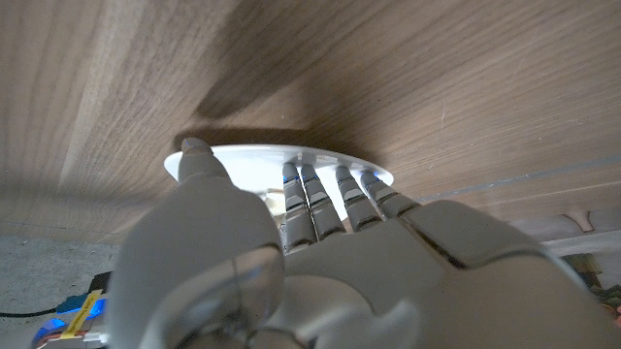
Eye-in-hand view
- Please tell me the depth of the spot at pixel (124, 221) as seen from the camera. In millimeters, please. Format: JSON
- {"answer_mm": 437}
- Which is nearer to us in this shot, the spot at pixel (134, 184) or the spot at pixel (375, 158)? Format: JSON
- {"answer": "spot at pixel (375, 158)"}
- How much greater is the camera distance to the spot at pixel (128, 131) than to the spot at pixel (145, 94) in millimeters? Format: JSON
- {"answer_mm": 34}
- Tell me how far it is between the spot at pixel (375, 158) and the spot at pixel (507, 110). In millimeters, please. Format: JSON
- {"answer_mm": 98}
